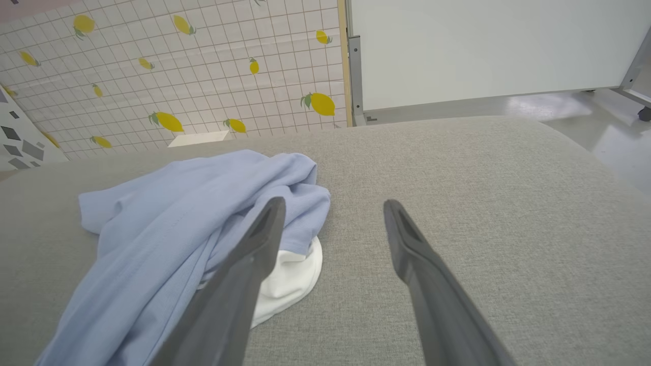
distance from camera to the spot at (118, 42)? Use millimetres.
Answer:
760 mm
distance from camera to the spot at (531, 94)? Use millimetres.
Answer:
1058 mm
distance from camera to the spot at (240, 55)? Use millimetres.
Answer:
788 mm
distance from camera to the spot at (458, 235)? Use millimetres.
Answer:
234 mm
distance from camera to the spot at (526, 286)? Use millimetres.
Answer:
195 mm
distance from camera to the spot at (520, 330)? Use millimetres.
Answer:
173 mm
